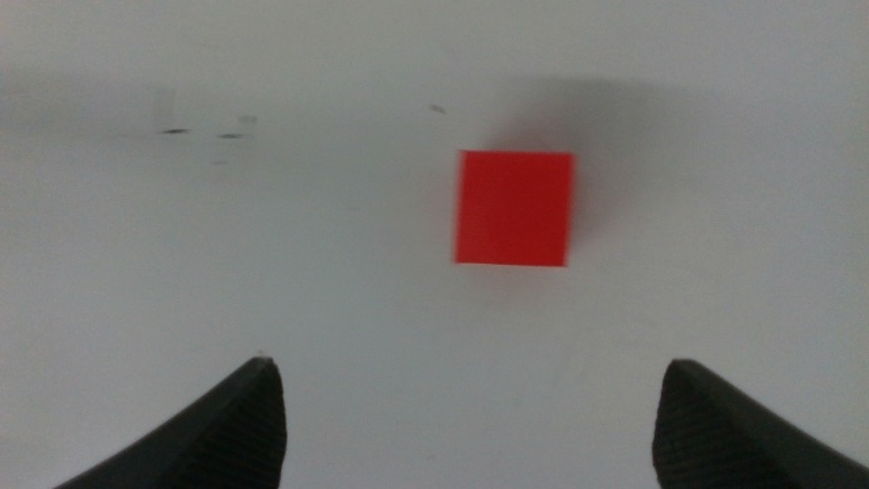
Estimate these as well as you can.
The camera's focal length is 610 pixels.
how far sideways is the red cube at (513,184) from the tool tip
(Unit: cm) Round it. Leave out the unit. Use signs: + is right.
+3
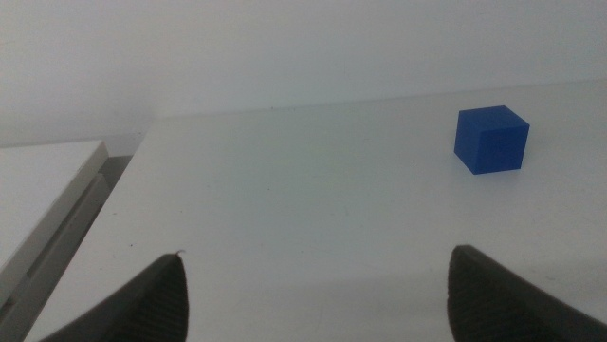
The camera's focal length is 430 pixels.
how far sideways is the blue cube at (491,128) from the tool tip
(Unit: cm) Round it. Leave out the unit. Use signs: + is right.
+18
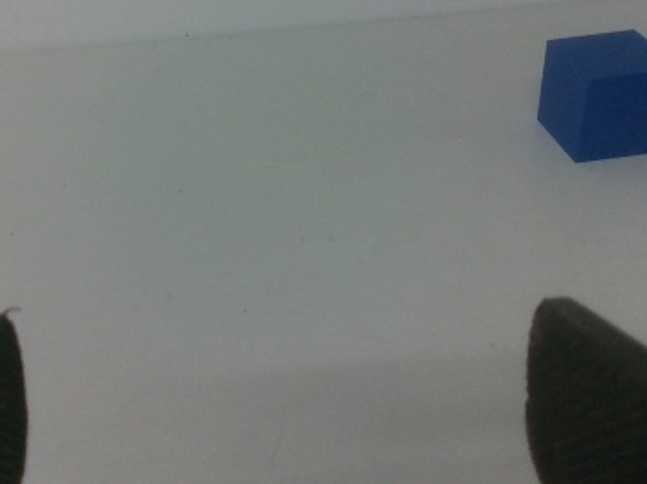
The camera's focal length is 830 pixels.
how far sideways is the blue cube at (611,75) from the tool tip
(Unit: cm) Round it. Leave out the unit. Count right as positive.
+17
